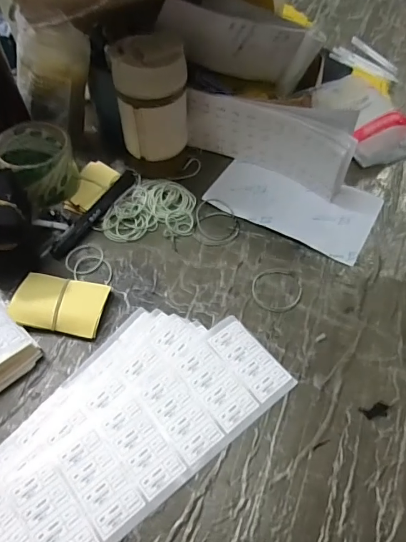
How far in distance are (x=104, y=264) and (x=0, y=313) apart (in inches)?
4.77

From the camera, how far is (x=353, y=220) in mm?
528

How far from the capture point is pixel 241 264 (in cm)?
49.4

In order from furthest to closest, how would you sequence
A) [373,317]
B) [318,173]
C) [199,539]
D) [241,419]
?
[318,173] → [373,317] → [241,419] → [199,539]

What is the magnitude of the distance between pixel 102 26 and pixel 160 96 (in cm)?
15.8

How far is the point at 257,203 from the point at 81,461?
349mm

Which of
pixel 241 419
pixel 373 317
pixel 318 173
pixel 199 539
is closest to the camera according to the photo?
pixel 199 539

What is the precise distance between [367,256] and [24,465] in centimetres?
40.7

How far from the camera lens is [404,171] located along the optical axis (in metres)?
0.572

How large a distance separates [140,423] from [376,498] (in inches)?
8.20

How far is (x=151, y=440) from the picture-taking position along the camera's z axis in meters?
0.380

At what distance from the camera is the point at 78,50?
0.499 meters

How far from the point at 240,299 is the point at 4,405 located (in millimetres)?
251

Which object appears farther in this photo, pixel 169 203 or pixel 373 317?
pixel 169 203

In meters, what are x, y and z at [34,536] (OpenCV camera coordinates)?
(-0.131, 0.206, 0.338)

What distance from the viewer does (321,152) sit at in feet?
1.594

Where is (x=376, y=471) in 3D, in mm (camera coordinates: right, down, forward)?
(148, 171, 371)

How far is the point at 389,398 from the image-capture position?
40.6 cm

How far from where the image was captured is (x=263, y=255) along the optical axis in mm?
502

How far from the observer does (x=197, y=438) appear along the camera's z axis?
38.4 cm

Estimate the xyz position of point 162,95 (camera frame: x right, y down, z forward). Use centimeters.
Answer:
(-4.4, -19.3, 47.7)

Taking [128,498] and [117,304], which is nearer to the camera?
[128,498]

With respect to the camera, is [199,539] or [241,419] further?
[241,419]
